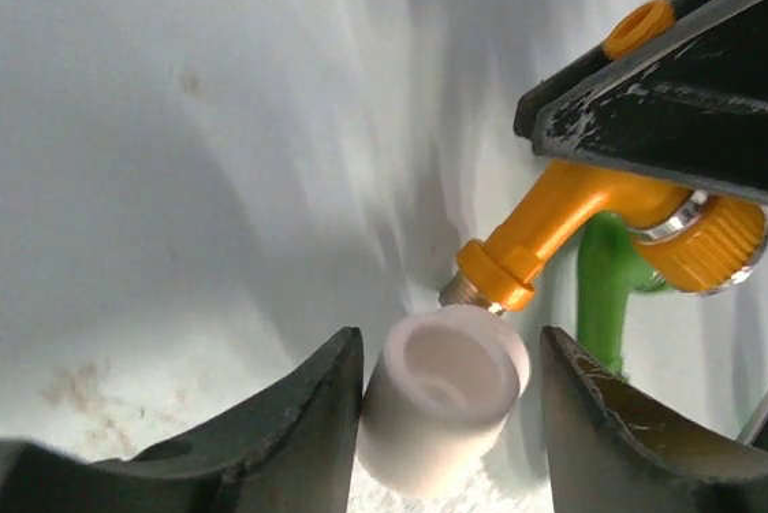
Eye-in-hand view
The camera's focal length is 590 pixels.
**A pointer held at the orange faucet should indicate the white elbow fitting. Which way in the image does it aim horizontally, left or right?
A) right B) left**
B

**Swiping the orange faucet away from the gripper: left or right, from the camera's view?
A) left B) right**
B

